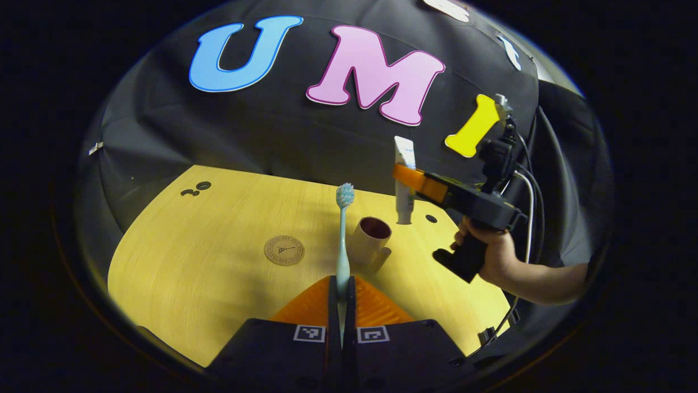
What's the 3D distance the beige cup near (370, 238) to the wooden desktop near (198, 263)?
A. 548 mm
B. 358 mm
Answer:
B
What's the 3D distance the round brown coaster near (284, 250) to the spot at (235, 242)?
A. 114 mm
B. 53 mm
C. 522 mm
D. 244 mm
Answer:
A
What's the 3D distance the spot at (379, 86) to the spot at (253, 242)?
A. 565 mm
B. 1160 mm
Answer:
A
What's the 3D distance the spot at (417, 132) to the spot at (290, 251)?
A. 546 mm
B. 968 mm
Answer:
A
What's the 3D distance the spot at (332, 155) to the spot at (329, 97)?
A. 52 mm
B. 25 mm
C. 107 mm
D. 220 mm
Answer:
D
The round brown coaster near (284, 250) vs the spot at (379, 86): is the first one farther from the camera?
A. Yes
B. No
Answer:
B
